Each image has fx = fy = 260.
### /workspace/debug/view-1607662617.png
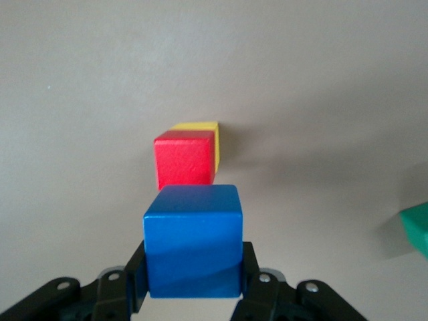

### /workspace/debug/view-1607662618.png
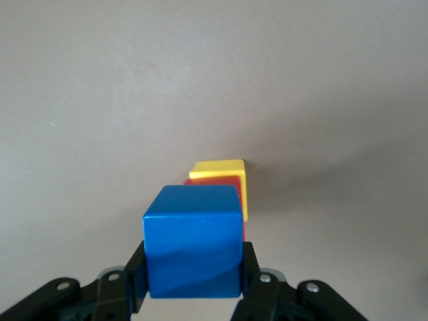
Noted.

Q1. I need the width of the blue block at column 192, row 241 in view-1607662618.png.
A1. About 0.050 m, judging by the image.

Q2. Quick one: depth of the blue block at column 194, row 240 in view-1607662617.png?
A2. The depth is 0.132 m.

